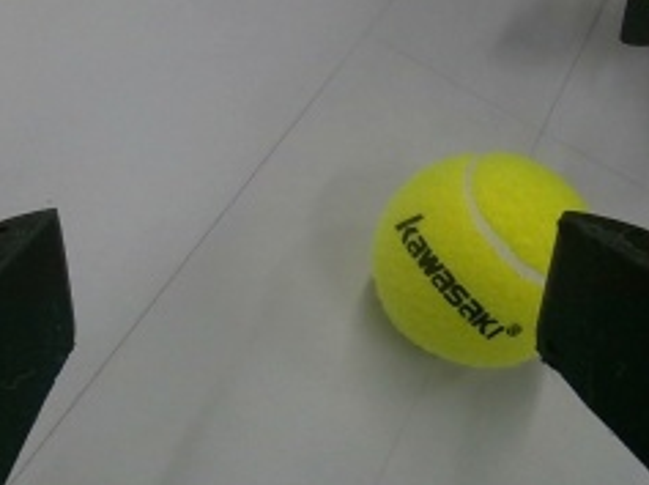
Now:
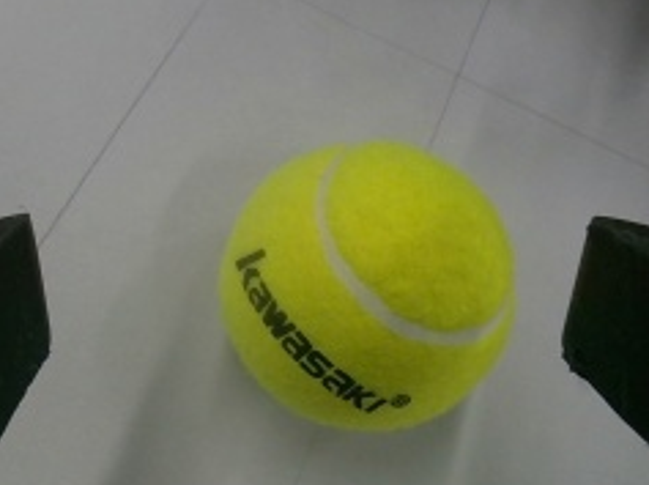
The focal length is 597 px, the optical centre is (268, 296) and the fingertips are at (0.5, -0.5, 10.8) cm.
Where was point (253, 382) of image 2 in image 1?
[388, 325]
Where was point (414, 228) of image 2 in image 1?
[536, 204]
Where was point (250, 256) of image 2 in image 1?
[409, 219]
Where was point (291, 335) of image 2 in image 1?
[440, 273]
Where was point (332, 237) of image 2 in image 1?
[476, 205]
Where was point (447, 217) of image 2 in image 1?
[558, 201]
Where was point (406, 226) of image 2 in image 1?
[530, 202]
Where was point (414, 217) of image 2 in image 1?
[535, 198]
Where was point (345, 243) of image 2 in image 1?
[486, 210]
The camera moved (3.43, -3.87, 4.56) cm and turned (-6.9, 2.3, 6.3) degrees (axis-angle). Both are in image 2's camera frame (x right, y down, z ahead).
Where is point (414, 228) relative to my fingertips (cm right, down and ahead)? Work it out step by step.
Match in image 1: (536, 204)
Lens distortion: small
Without the rotation = (536, 204) rotated by (6.9, -2.3, -6.3) degrees = (499, 103)
Disparity in y = 103 - 228 = -125 px
Pixels from centre = 103 - 296 = -193 px
Depth = (focal length * move down - pixels from centre * move ahead) / disparity = (597 * (-3.87) - (-193) * 4.56) / (-125) = (-2310.39 - (-880.08)) / (-125) = -1430.31 / (-125) = 11.4 cm
Right of the camera = (x - centre x) * depth / focal length = (414 - 268) * 11.4 / 597 = 2.8 cm
Down from the camera = (y - centre y) * depth / focal length = (228 - 296) * 11.4 / 597 = -1.3 cm
From the fingertips = (right, down, depth) - fingertips = (2.8, -1.3, 11.4) - (0.5, -0.5, 10.8) = (2.3, -0.8, 0.6) cm
Between the fingers? maybe
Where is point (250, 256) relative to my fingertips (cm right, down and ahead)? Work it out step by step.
Match in image 1: (409, 219)
Lens distortion: small
Without the rotation = (409, 219) rotated by (6.9, -2.3, -6.3) degrees = (374, 131)
Disparity in y = 131 - 256 = -125 px
Pixels from centre = 131 - 296 = -165 px
Depth = (focal length * move down - pixels from centre * move ahead) / disparity = (597 * (-3.87) - (-165) * 4.56) / (-125) = (-2310.39 - (-752.4)) / (-125) = -1557.99 / (-125) = 12.5 cm
Right of the camera = (x - centre x) * depth / focal length = (250 - 268) * 12.5 / 597 = -0.4 cm
Down from the camera = (y - centre y) * depth / focal length = (256 - 296) * 12.5 / 597 = -0.8 cm
From the fingertips = (right, down, depth) - fingertips = (-0.4, -0.8, 12.5) - (0.5, -0.5, 10.8) = (-0.9, -0.3, 1.7) cm
Between the fingers? no
